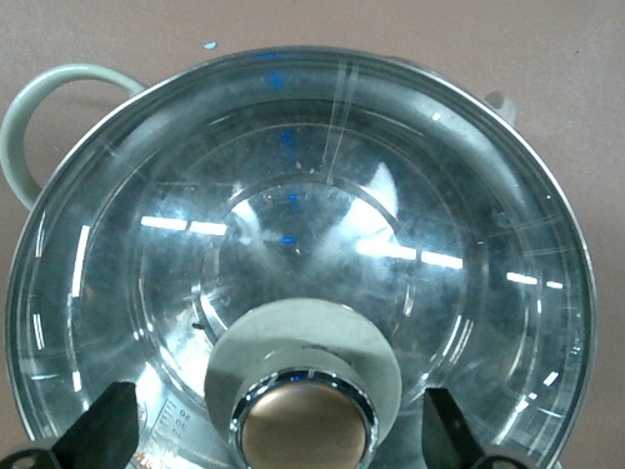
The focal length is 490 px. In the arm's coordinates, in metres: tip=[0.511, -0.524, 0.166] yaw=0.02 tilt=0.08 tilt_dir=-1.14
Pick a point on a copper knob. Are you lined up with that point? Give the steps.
Copper knob: at (305, 434)
Where the gripper would land: (281, 412)
Gap right in the picture ≈ 0.008 m
Gap up in the picture ≈ 0.005 m (measured parallel to the ground, though from here the point appears below the landing spot)
Picture right, in the arm's axes = (cos(yaw), sin(yaw)) = (cos(0.02), sin(0.02)) = (1.000, 0.020)
Picture up, in the arm's axes = (-sin(yaw), cos(yaw)) = (-0.020, 1.000)
Move = gap right × picture right + gap up × picture up = 0.008 × (1.000, 0.020) + 0.005 × (-0.020, 1.000) = (0.008, 0.005) m
Goal = tip + move = (0.511, -0.524) + (0.008, 0.005) = (0.519, -0.519) m
Length of the move = √(0.008² + 0.005²) = 0.009 m
Lined up (within 0.02 m)? 0.009 < 0.02, so yes
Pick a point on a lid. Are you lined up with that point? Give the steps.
Lid: at (283, 174)
Where the gripper would land: (281, 412)
Gap right in the picture ≈ 0.000 m
Gap up in the picture ≈ 0.075 m
Picture right, in the arm's axes = (cos(yaw), sin(yaw)) = (cos(0.02), sin(0.02)) = (1.000, 0.020)
Picture up, in the arm's axes = (-sin(yaw), cos(yaw)) = (-0.020, 1.000)
Move = gap right × picture right + gap up × picture up = 0.000 × (1.000, 0.020) + 0.075 × (-0.020, 1.000) = (-0.002, 0.075) m
Goal = tip + move = (0.511, -0.524) + (-0.002, 0.075) = (0.509, -0.449) m
Length of the move = √((-0.002)² + 0.075²) = 0.075 m
Lined up (within 0.02 m)? 0.075 ≥ 0.02, so no
